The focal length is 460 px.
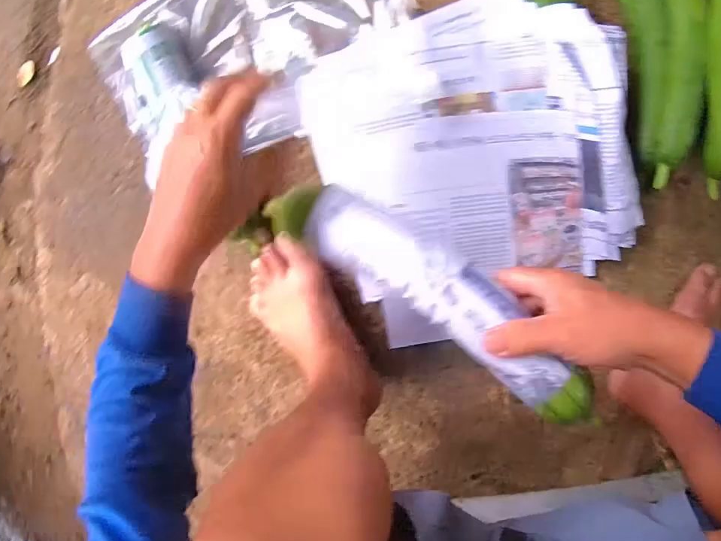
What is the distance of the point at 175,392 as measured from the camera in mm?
328

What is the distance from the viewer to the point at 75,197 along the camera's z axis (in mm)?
548

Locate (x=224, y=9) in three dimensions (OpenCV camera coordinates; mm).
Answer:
(-173, -309, 473)

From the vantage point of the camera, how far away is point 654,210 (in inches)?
21.28

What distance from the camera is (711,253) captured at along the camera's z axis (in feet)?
1.776

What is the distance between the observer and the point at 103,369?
12.16 inches

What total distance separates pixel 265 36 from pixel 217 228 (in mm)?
287

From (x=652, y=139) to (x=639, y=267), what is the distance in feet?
0.631

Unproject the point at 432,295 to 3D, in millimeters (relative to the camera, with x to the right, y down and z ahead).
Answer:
(56, 19, 357)

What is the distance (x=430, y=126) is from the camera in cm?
50.9

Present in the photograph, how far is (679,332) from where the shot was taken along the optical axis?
0.273 m

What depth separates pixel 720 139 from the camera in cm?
37.8

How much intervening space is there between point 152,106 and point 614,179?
51.6cm

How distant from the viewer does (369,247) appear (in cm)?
37.0

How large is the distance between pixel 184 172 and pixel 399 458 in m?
0.545

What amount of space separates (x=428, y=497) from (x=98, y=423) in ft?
0.880

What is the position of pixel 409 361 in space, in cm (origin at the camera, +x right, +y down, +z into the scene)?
(6.4, 12.1, 60.9)
